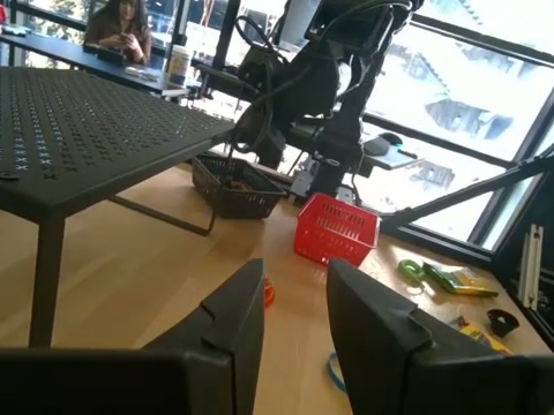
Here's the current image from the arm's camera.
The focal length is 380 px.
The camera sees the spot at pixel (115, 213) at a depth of 48.5 centimetres.
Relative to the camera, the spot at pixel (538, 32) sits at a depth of 259.9 centimetres.
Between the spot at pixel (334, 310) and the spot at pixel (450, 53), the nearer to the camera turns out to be the spot at pixel (334, 310).
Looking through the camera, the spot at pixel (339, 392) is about 32.6 centimetres away.
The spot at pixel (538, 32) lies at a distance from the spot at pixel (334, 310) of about 328.2 centimetres.
